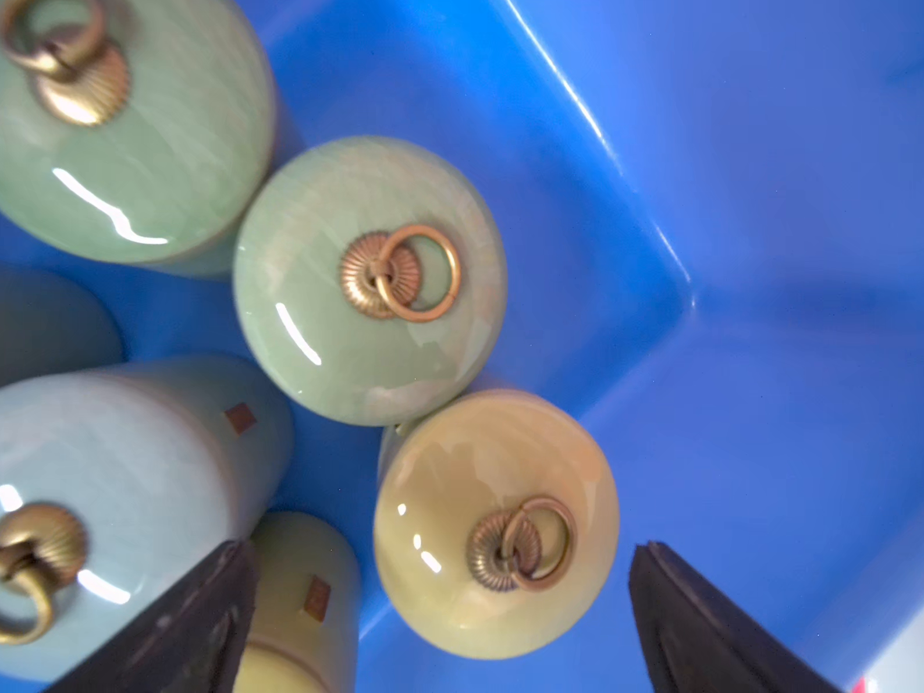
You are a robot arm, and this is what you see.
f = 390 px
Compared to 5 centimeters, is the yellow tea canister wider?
Yes
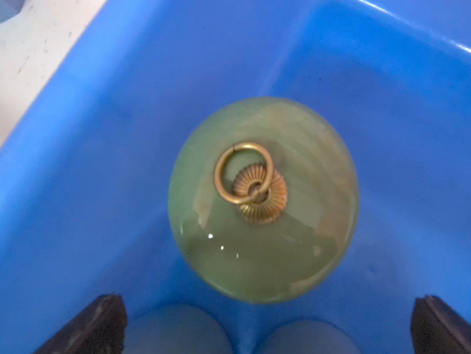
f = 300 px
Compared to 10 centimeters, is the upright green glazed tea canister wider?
No
